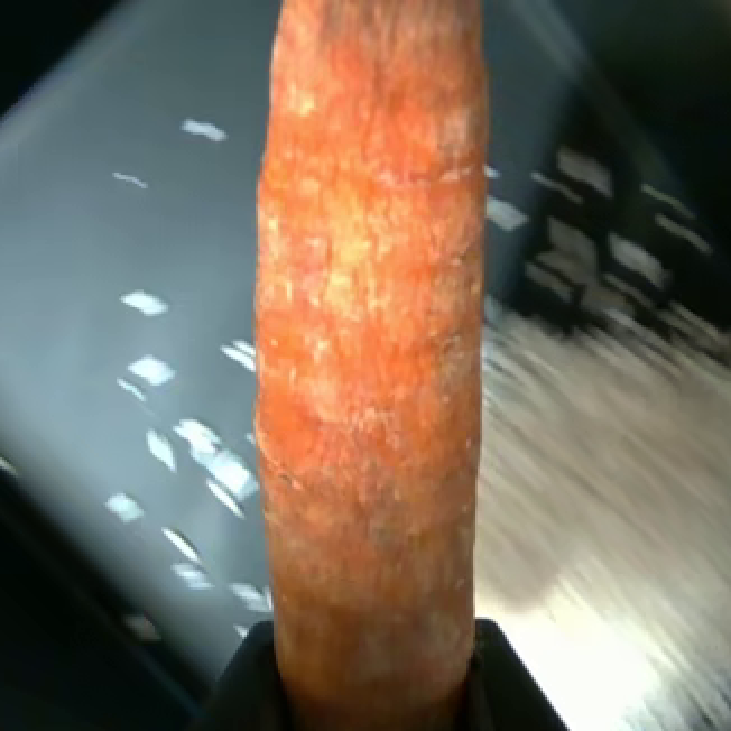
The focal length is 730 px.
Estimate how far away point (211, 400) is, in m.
0.166
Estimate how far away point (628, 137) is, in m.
0.152
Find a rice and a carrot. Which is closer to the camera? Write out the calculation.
Rice: pixel (660, 581), depth ≈ 17.1 cm
Carrot: pixel (371, 180), depth ≈ 6.0 cm
Depths: 6.0 < 17.1
Answer: carrot
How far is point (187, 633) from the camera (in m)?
0.179
